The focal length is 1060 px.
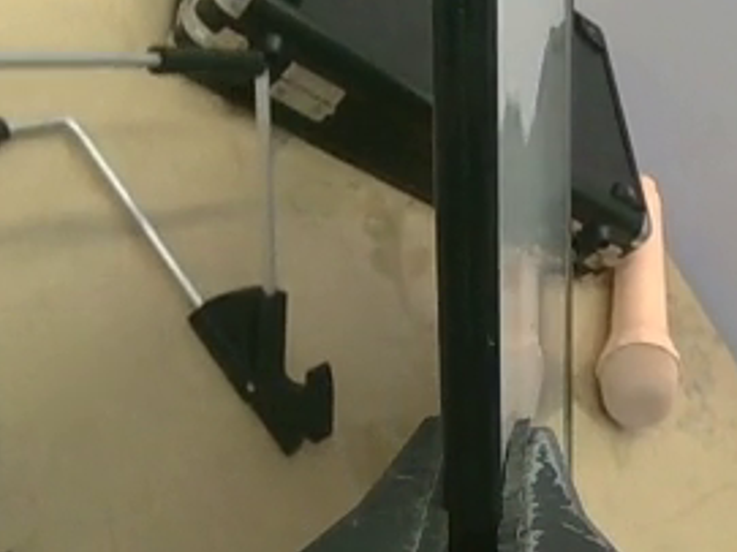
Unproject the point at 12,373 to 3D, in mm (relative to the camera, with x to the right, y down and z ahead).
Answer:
(-121, 34, 391)

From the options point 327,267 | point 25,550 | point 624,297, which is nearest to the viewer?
point 25,550

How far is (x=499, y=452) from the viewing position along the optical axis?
10.4cm

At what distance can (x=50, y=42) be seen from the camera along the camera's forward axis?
19.37 inches

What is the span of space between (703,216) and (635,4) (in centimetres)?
17.2

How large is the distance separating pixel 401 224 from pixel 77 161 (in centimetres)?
18.1

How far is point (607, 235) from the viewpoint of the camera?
621mm

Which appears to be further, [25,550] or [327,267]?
[327,267]

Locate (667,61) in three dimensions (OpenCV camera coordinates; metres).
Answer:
(0.227, -0.164, 0.781)

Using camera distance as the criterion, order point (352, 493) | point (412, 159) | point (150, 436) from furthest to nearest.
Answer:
point (412, 159), point (352, 493), point (150, 436)

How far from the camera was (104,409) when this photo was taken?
40.5 cm

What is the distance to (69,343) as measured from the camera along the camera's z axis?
0.412 metres

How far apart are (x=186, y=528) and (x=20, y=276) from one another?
0.367ft

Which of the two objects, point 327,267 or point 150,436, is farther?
point 327,267

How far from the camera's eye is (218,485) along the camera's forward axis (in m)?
0.416

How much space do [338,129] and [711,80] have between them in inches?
13.50

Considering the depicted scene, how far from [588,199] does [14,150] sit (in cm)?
30.7

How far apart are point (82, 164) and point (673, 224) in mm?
484

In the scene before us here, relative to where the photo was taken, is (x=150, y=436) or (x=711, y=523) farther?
(x=711, y=523)

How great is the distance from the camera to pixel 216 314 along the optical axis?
1.454 ft

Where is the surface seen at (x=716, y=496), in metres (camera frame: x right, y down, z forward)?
(0.213, 0.136, 0.626)

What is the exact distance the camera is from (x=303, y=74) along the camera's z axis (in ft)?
1.732

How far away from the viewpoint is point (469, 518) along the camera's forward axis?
0.103m
